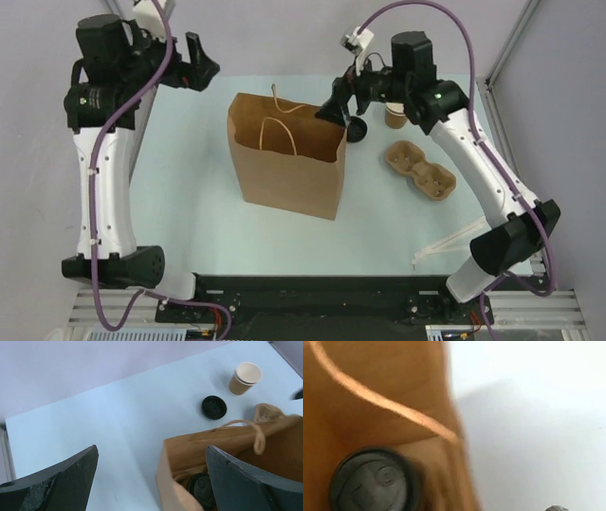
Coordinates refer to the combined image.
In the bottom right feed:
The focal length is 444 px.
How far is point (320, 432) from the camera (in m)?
0.420
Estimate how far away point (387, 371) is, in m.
0.390
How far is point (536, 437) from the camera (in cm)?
52.8
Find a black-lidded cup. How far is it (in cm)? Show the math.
Location: (376, 491)
Edge pixels: (329, 495), (419, 495)
Size in the image = 419 - 329 = 90 px
True size ≈ 8.2 cm
Depth = focal length * true size / size in the image = 444 * 8.2 / 90 = 40.5 cm
